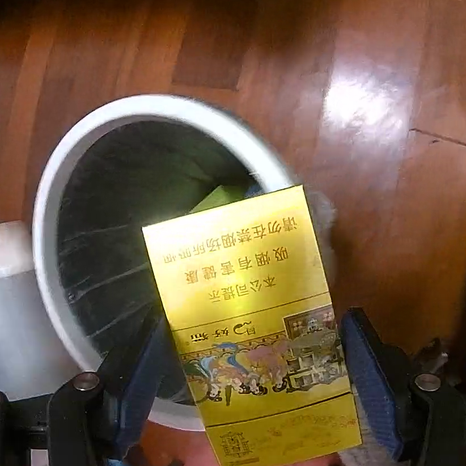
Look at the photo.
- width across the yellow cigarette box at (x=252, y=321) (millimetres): 54
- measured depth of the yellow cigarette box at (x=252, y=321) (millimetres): 111
